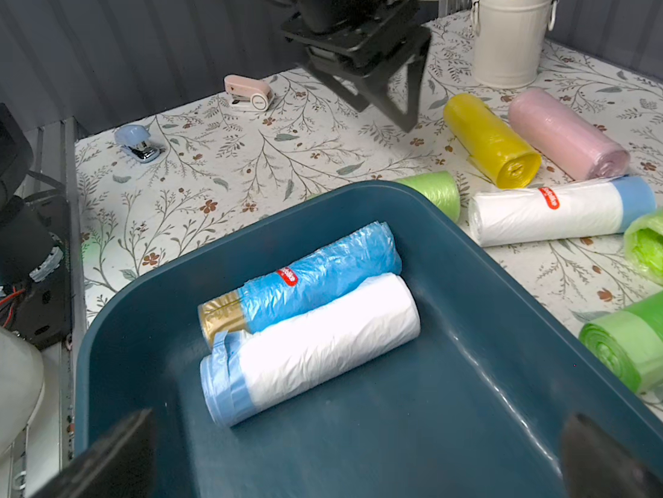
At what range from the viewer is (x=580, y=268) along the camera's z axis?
0.330 m

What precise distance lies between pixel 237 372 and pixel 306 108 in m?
0.395

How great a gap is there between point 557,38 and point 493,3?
244 mm

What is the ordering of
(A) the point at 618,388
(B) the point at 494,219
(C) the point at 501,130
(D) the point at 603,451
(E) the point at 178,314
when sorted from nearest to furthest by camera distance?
1. (D) the point at 603,451
2. (A) the point at 618,388
3. (E) the point at 178,314
4. (B) the point at 494,219
5. (C) the point at 501,130

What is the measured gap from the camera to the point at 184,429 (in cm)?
29.5

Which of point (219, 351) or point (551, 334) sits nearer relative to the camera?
point (551, 334)

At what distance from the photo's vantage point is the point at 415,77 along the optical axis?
0.971 ft

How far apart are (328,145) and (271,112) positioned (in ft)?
0.412

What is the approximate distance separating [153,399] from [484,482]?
218 millimetres

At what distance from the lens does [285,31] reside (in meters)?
0.299

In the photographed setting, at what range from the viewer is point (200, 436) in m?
0.291

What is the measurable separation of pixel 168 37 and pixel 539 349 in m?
0.673

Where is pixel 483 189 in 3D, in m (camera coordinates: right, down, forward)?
(0.159, -0.059, 0.407)

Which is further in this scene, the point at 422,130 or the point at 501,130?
the point at 422,130

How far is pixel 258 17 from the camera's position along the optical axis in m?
0.687

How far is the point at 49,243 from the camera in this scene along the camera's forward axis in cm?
41.3

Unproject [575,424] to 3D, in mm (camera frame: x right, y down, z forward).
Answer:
(55, 36, 91)

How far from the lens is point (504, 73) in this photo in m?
0.518

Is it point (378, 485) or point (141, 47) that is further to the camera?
point (141, 47)

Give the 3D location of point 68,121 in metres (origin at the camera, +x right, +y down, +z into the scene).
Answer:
(-0.399, -0.184, 0.638)

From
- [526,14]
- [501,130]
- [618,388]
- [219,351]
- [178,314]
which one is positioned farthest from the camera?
[526,14]

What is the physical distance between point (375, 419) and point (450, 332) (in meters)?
0.080

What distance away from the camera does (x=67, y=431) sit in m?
0.317
